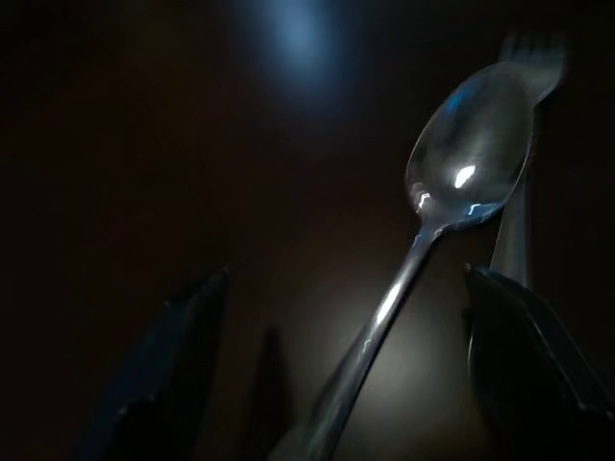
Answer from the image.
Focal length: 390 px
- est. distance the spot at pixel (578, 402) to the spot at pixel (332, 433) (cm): 6.8
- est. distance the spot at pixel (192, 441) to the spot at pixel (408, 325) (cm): 7.3
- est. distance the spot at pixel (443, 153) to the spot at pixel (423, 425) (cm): 8.2
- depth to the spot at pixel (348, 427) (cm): 11.5
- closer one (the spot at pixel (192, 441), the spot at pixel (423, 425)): spot at pixel (192, 441)
